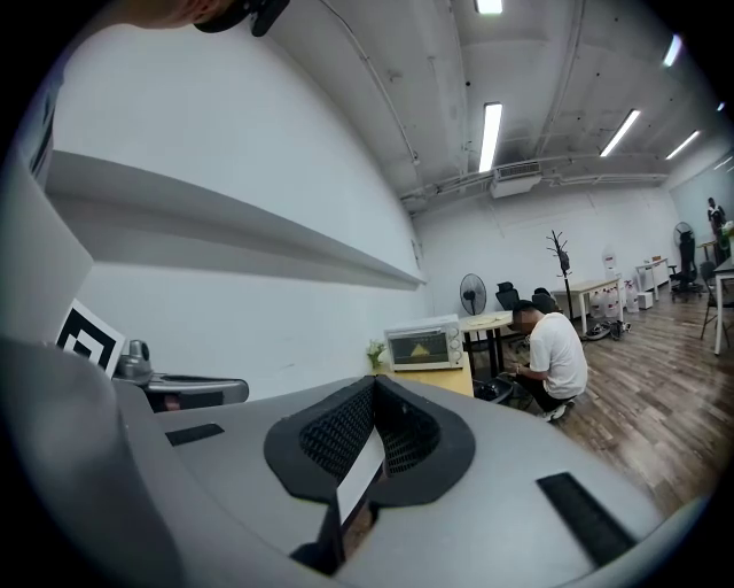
Where along the depth axis is the surface at <266, 159>, counting from the camera?
1. 65.6cm 2. 45.6cm
2.
From where this photo was taken, how far away is the surface at <289, 380>?
1. 57.6cm 2. 19.2cm 3. 99.7cm 4. 33.2cm
1.
What's the distance from my viewpoint to the surface at <493, 187>?
1. 428.1cm 2. 269.7cm
2.
Camera-to-surface at <432, 217> range?
1. 114.4cm 2. 369.7cm 3. 205.7cm
2.
Compared with the surface at <237, 400>, is the surface at <263, 356> farther from the camera?
1. Yes 2. No
1.
Tell me how far into the scene the surface at <454, 237> sits, measured from the camera.
1. 209.0cm 2. 347.5cm
2.
